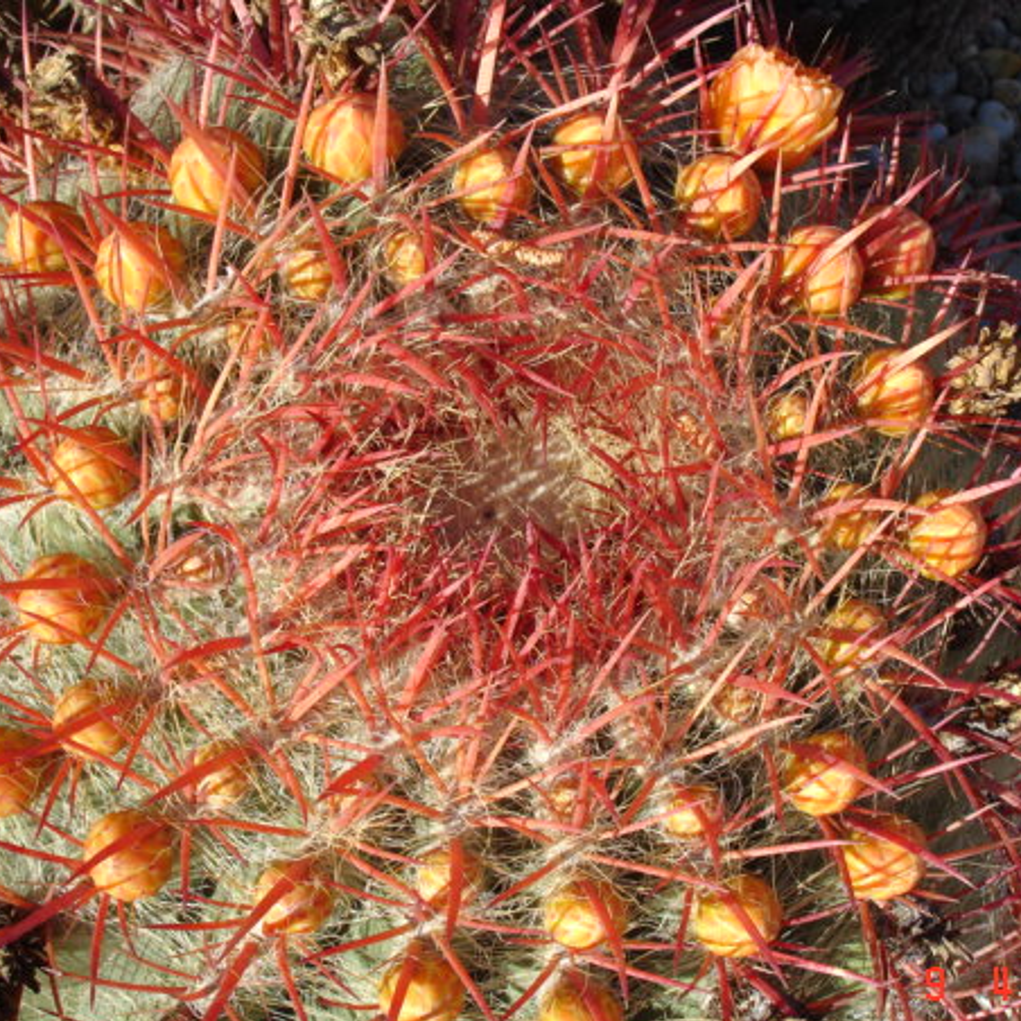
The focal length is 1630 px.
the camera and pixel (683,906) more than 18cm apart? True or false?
True
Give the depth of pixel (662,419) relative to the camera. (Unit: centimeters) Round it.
44cm
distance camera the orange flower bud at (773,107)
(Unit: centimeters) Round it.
46cm
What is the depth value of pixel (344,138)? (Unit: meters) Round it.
0.43m
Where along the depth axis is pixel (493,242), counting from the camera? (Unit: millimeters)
436mm
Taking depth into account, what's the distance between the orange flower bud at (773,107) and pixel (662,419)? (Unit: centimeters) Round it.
10cm
